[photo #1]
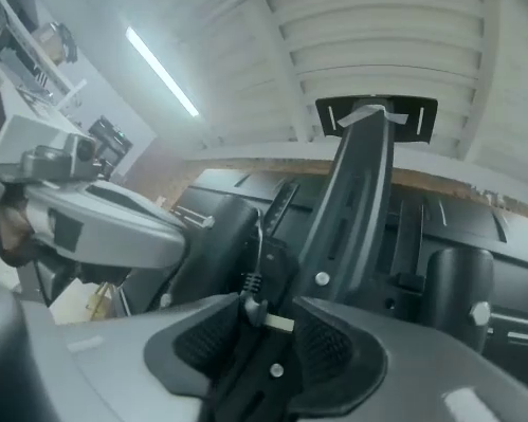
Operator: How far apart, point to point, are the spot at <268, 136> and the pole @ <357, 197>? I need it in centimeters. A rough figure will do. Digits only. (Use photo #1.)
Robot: 193
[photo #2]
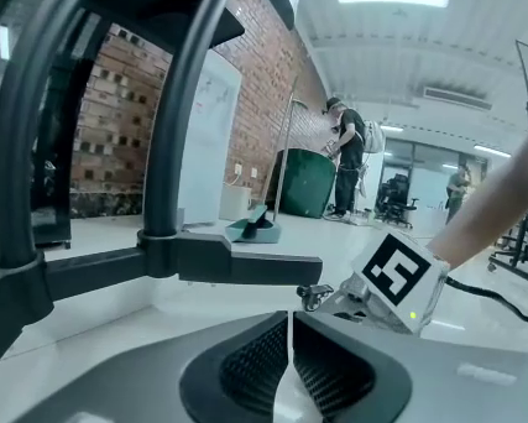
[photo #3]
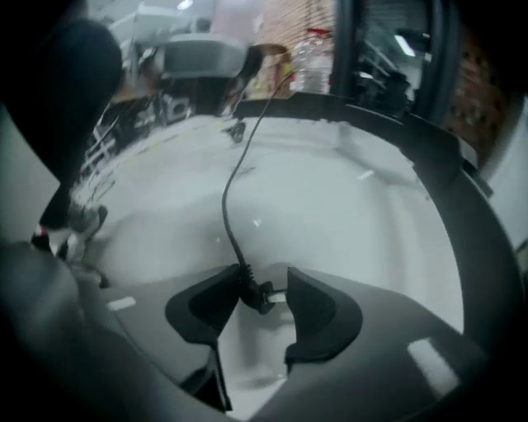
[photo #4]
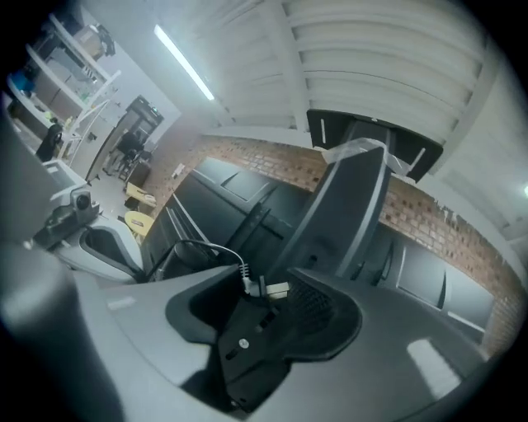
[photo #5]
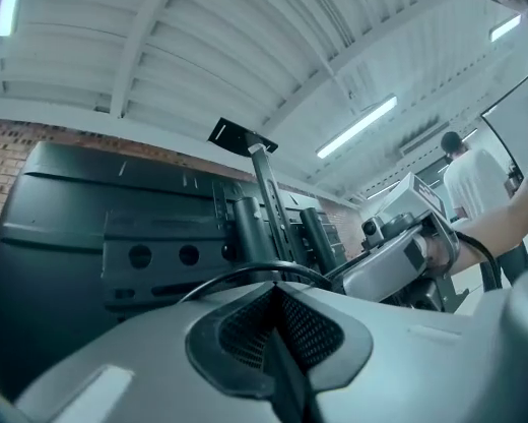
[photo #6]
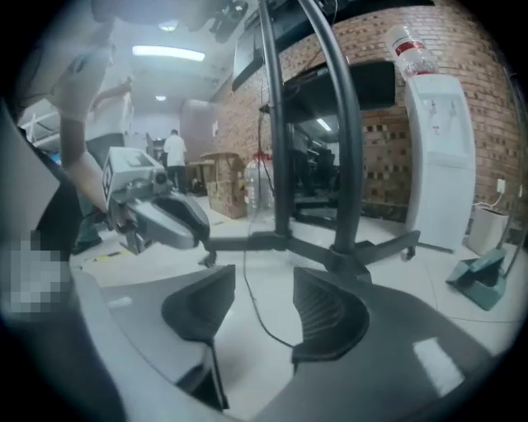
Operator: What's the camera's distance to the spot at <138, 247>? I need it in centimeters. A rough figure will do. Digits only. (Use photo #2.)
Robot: 23
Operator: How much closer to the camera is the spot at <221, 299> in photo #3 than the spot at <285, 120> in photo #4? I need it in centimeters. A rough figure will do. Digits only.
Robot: 133
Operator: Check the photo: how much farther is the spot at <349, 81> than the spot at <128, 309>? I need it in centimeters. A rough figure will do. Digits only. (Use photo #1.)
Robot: 64
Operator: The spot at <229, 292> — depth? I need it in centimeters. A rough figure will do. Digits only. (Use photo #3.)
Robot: 8
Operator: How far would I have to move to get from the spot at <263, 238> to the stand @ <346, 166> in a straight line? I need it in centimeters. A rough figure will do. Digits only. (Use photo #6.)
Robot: 29
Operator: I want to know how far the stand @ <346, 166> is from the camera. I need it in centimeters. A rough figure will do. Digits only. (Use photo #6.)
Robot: 21
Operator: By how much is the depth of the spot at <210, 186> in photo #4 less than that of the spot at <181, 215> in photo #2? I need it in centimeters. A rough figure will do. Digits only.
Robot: 25
